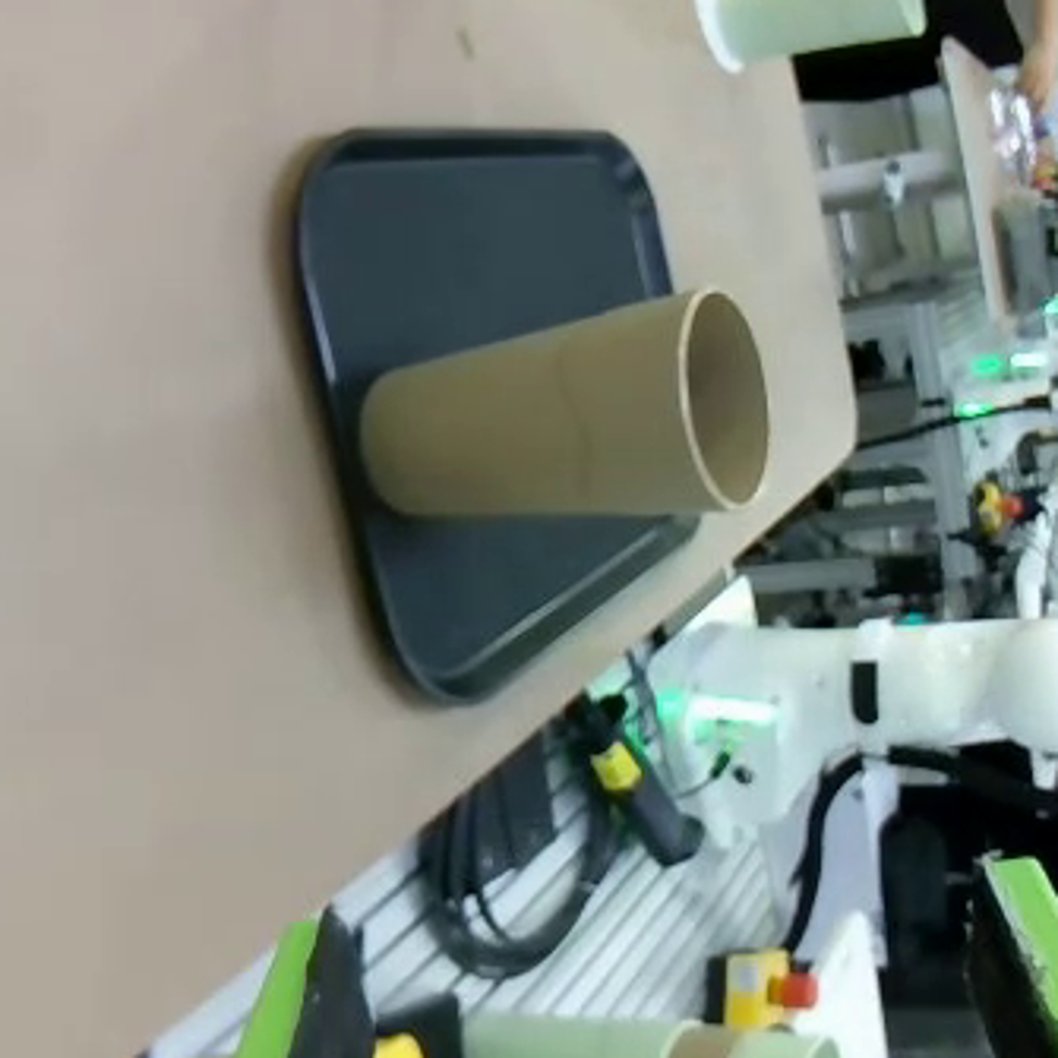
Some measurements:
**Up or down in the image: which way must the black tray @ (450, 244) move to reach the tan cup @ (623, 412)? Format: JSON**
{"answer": "down"}

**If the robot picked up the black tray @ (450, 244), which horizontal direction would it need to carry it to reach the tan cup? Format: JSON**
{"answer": "right"}

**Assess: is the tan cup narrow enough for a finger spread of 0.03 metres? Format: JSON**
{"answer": false}

